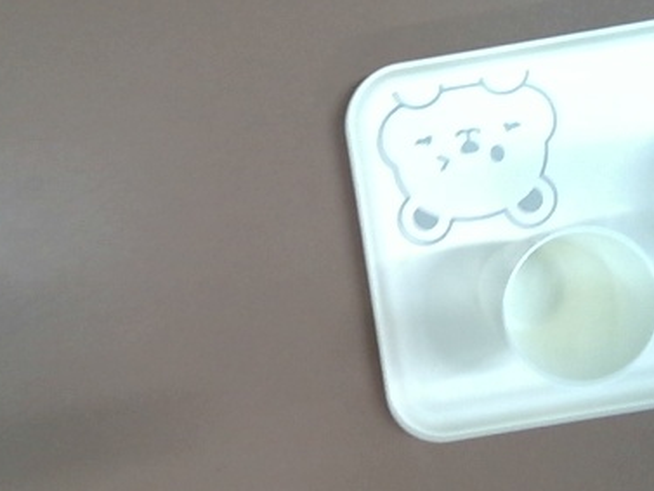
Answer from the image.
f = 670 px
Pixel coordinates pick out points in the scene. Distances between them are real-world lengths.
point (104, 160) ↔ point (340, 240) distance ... 14.7 cm.
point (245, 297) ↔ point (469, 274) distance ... 13.4 cm.
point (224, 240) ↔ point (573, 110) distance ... 21.6 cm.
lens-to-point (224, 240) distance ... 40.0 cm.
